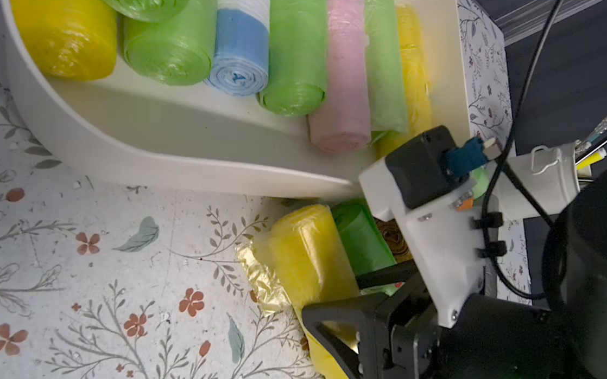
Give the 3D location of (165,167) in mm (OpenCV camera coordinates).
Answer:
(-61, -8, 161)

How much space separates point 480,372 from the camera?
0.167m

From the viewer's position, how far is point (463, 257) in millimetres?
184

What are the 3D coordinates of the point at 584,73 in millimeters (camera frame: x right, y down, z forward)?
(488, -184, 689)

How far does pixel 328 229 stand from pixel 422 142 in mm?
89

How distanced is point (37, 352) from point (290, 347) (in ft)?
0.534

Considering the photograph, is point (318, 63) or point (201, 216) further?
point (318, 63)

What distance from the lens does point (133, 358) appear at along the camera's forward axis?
191 millimetres

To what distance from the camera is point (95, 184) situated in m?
0.199

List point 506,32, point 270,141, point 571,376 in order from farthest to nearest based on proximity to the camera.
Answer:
point 506,32 → point 270,141 → point 571,376

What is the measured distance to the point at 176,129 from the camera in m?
0.236

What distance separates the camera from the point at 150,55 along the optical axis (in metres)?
0.206

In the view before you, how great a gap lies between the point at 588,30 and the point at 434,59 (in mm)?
490

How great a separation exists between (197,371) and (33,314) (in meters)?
0.095

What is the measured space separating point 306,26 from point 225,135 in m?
0.089

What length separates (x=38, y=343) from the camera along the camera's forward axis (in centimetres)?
16.4

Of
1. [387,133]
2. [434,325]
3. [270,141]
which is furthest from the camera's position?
[387,133]

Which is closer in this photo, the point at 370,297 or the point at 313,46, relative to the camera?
the point at 370,297

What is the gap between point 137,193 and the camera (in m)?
0.213

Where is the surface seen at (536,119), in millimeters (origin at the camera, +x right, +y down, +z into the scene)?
(436, -119, 730)

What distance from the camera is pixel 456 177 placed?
17.9 centimetres

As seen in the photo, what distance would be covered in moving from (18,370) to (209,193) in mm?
137

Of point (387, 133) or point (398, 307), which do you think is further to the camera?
point (387, 133)
